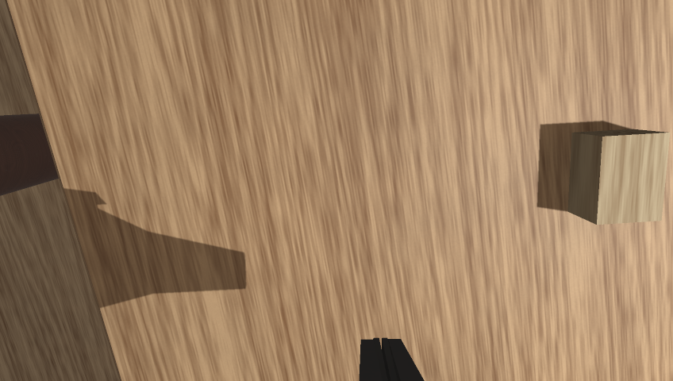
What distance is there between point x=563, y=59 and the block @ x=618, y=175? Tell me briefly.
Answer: 5.1 centimetres
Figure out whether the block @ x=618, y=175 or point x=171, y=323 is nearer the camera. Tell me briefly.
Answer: The block @ x=618, y=175 is closer.
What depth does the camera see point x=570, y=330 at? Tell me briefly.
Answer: Estimated at 20.3 centimetres.
